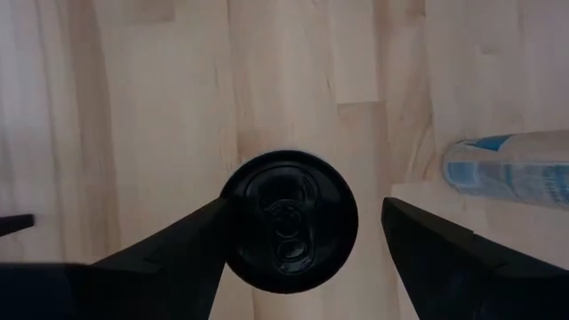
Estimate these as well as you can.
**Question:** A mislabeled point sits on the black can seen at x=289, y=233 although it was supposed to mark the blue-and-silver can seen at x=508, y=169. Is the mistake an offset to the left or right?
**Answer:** left

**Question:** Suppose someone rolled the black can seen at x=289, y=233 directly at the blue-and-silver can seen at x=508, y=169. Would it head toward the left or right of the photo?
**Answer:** right

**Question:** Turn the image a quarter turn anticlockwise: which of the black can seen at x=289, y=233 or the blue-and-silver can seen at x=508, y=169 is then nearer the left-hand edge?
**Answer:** the blue-and-silver can

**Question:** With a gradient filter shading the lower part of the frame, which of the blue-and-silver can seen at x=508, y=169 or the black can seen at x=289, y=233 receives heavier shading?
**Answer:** the black can

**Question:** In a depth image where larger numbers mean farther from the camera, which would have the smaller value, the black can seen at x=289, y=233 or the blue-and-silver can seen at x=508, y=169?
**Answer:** the black can

